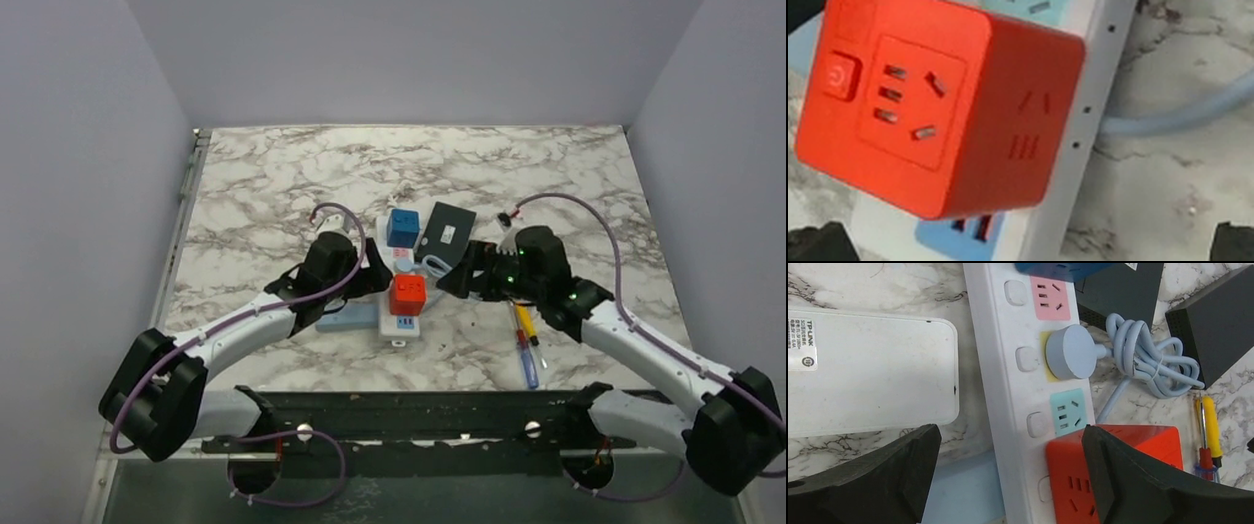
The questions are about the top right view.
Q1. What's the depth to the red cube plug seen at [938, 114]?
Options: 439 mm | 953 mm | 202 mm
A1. 202 mm

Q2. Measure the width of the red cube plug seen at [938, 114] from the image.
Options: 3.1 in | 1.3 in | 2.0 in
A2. 3.1 in

